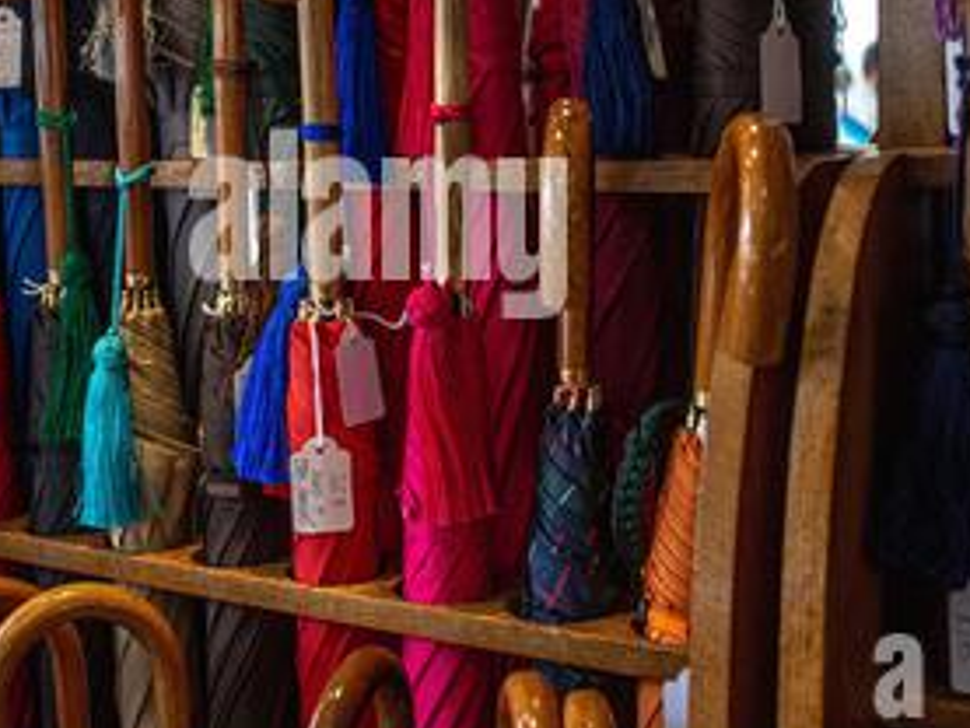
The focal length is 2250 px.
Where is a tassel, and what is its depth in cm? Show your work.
Location: (943, 460)
Opposite edges: (933, 579), (961, 295)
Span in the image = √((961 − 933)² + (579 − 295)²) = 285 px
Real span ≈ 14.7 cm
Distance = focal length × real span / span in the image = 2250 × 14.7 / 285 = 116.1 cm
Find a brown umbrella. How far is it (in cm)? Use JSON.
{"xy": [236, 295], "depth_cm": 140.4}
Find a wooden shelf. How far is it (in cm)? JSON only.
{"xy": [285, 596], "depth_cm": 136.1}
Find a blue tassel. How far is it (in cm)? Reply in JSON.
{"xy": [618, 50], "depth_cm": 129.8}
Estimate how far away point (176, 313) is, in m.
1.47
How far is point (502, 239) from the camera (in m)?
1.31
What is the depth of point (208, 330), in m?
1.41
